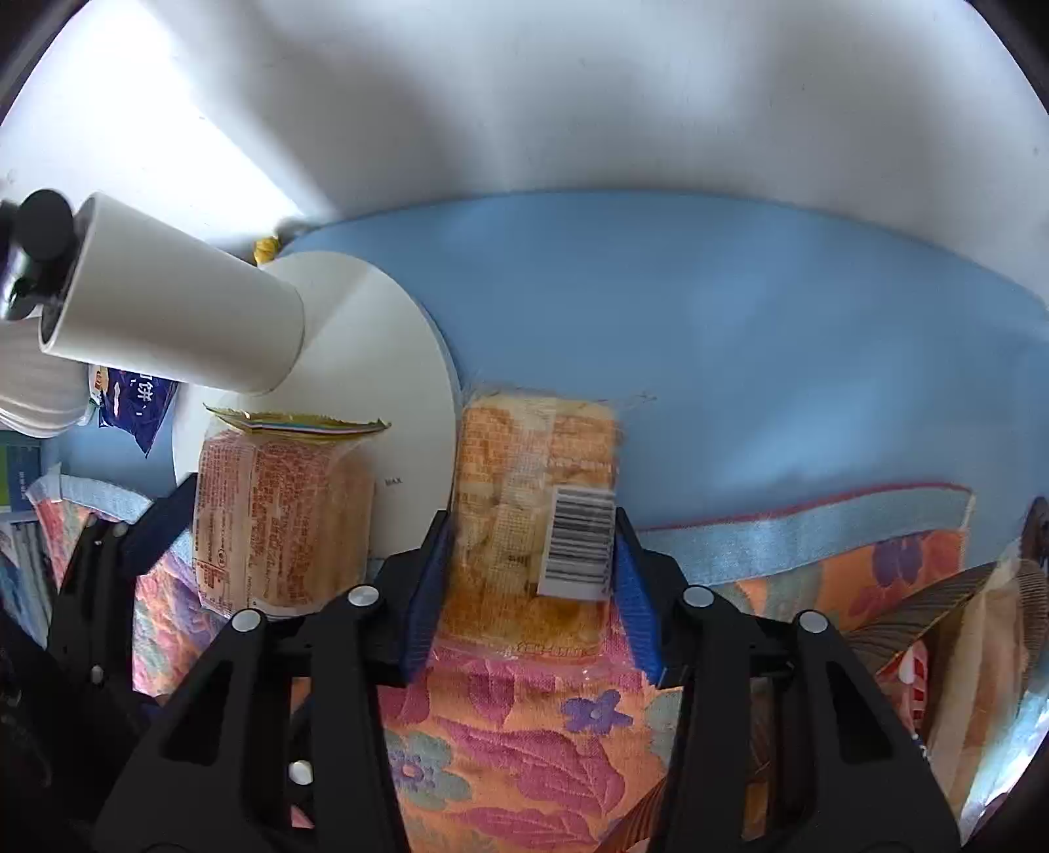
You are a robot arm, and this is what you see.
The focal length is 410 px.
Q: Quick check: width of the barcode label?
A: 1.8 cm
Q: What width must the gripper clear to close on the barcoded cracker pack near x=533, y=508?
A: 4.3 cm
